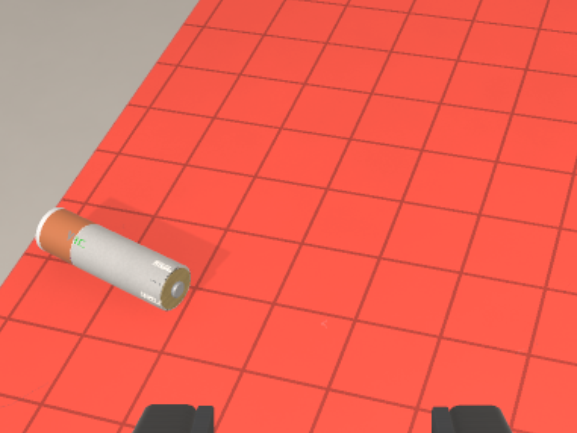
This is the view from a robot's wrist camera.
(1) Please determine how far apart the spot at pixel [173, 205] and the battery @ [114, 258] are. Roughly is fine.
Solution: Roughly 0.04 metres
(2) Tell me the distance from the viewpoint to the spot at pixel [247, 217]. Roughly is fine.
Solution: Roughly 0.36 metres
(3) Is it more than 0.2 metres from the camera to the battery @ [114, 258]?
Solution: Yes
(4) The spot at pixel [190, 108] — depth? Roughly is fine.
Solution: Roughly 0.40 metres
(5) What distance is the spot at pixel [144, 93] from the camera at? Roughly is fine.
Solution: Roughly 0.41 metres
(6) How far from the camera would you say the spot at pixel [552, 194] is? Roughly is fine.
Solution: Roughly 0.35 metres
